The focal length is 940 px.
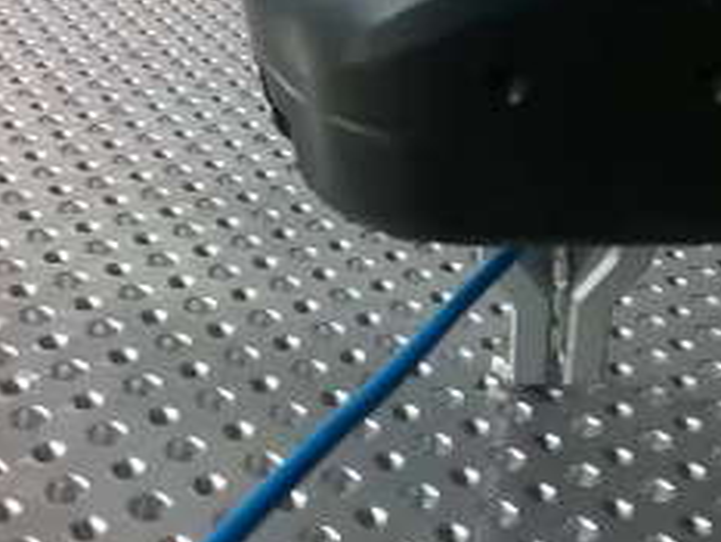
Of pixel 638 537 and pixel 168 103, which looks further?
pixel 168 103

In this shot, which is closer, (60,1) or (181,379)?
(181,379)

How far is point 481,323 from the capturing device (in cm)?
29.9

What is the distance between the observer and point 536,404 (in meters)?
0.265

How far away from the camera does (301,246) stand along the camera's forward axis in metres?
0.330

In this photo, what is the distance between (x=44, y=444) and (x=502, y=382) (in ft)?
0.402

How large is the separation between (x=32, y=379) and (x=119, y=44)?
0.831 feet

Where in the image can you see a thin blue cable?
(317, 447)

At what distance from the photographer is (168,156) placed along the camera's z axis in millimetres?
382

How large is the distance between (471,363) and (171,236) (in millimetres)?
115

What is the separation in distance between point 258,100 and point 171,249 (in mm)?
130

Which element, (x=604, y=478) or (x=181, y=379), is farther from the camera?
(x=181, y=379)

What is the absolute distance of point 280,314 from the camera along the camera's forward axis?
0.296 metres

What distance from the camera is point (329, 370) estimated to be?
10.74 inches

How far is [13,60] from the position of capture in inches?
17.56

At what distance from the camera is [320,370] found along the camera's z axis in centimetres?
27.5

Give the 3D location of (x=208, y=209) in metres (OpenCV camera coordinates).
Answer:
(-0.054, -0.022, 0.351)

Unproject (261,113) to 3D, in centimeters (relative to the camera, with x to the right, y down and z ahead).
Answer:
(-4.2, -6.8, 42.1)
